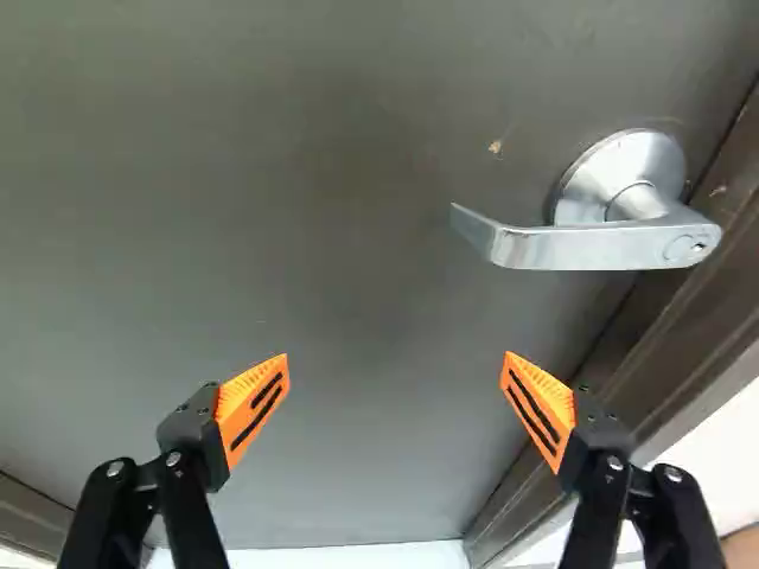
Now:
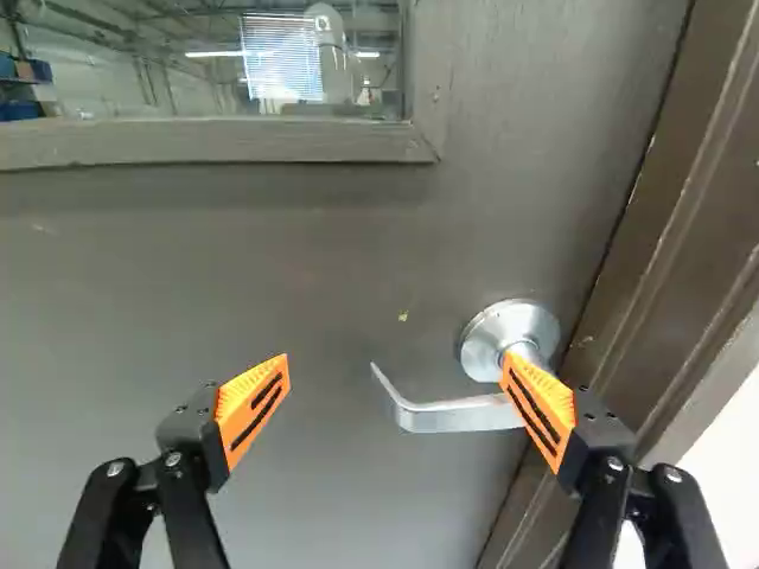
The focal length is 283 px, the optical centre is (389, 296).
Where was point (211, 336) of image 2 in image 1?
[261, 158]
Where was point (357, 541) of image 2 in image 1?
[396, 437]
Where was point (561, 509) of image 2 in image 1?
[632, 404]
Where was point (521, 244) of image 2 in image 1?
[666, 36]
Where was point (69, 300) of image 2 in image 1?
[94, 95]
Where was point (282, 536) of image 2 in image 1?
[324, 425]
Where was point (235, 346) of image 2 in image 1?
[288, 176]
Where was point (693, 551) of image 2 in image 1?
on the gripper
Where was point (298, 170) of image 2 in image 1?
out of view
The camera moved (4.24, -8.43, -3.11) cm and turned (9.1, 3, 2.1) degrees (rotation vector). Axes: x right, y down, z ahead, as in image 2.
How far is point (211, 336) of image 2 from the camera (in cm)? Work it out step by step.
In image 1: (261, 158)
Lens distortion: small
Corrected for the turn = (261, 158) rotated by (-9.1, -3, -2.1) degrees = (247, 212)
Disparity in y = 212 - 336 = -124 px
Pixels from centre = 212 - 296 = -84 px
Depth = (focal length * move down - pixels from centre * move ahead) / disparity = (283 * (-8.43) - (-84) * (-3.11)) / (-124) = (-2385.69 - 261.24) / (-124) = -2646.93 / (-124) = 21.3 cm
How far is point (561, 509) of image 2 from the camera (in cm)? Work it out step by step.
In image 1: (632, 404)
Lens distortion: small
Corrected for the turn = (632, 404) rotated by (-9.1, -3, -2.1) degrees = (628, 444)
Disparity in x = 628 - 561 = 67 px
Pixels from centre = 628 - 389 = 239 px
Depth = (focal length * move right - pixels from centre * move ahead) / disparity = (283 * 4.24 - 239 * (-3.11)) / 67 = (1199.92 - (-743.29)) / 67 = 1943.21 / 67 = 29.0 cm
